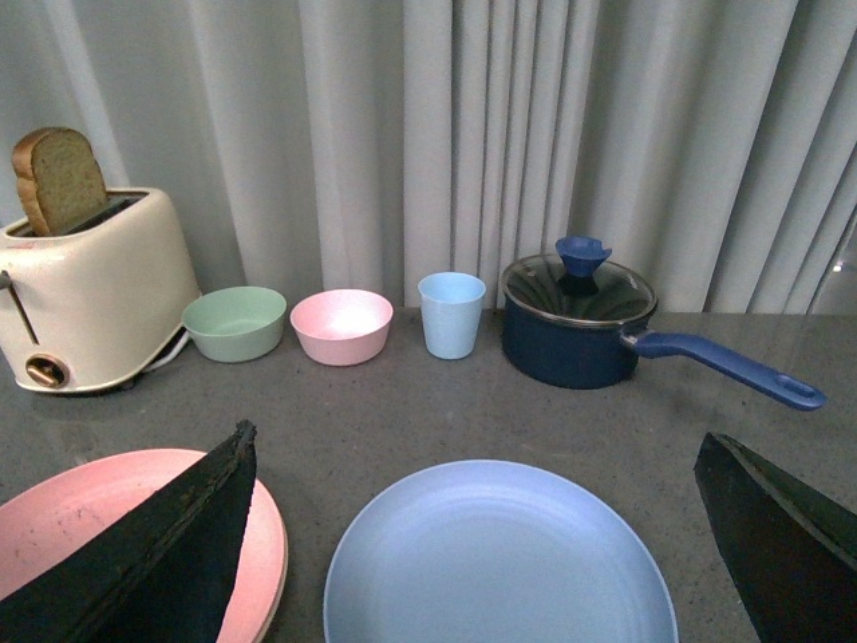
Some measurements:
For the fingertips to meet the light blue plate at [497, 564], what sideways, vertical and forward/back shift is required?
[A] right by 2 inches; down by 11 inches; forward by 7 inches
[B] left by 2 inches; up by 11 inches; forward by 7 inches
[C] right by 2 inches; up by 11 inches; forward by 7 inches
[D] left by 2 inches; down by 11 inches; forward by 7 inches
A
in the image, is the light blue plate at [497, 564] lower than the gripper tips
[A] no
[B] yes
B
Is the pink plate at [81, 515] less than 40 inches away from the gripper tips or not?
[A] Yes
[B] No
A
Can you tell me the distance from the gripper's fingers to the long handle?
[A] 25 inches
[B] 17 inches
B
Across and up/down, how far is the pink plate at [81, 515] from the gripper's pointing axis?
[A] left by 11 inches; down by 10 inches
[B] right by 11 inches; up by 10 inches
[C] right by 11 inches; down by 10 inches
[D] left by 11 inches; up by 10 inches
A
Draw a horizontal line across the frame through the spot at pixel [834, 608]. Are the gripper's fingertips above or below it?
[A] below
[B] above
B
